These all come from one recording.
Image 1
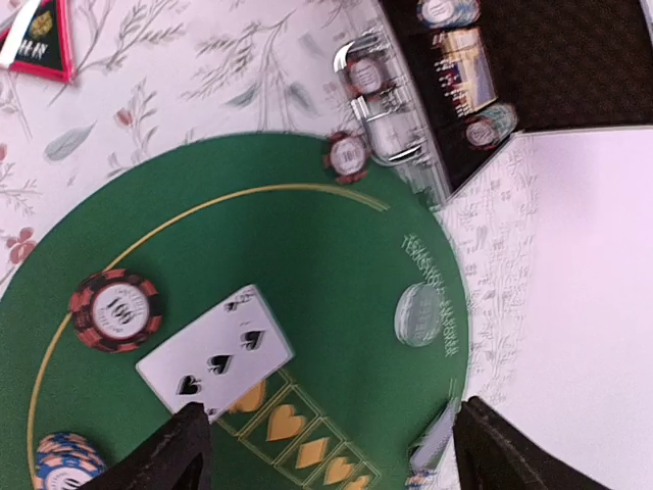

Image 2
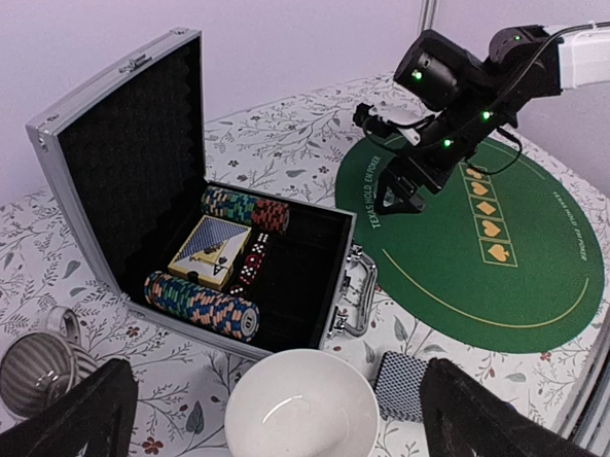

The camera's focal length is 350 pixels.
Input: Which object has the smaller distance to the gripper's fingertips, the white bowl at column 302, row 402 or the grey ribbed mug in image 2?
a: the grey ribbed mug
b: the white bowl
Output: b
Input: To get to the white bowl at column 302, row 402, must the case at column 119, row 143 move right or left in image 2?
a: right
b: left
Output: a
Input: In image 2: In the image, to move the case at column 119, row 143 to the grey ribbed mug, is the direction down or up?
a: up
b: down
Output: b
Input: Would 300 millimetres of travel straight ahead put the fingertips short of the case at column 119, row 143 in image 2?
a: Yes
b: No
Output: b
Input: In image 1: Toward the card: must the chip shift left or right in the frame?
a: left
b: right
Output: b
